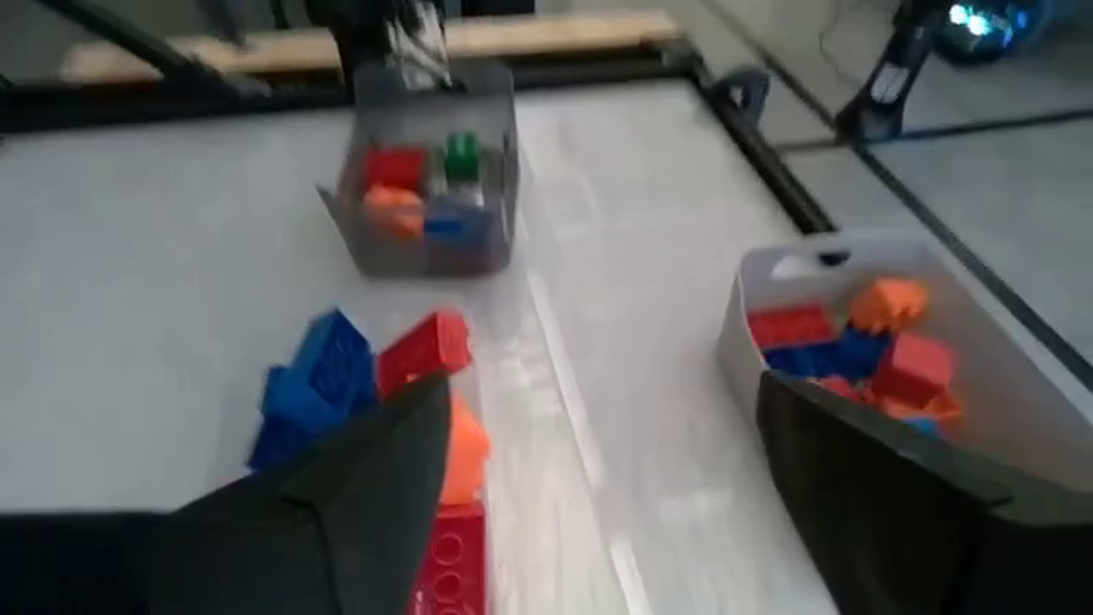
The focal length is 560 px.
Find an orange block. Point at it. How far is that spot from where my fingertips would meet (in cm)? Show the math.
Where the fingertips would meet: at (601, 403), depth ≈ 10.9 cm
Orange block: at (468, 443), depth ≈ 24.7 cm
Forward = object depth − fingertip depth = 24.7 − 10.9 = 13.8 cm
Right of the fingertips ≈ -4.6 cm
Down from the fingertips ≈ 4.1 cm
Total distance = √(forward² + right² + down²) = √(13.8² + (-4.6)² + 4.1²) = 15.1 cm
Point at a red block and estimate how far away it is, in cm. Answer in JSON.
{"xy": [431, 351], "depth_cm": 30.0}
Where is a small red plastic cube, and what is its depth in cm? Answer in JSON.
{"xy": [450, 588], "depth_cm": 23.3}
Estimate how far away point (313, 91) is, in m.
0.610
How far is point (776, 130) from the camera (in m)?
2.121
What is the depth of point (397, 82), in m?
0.562
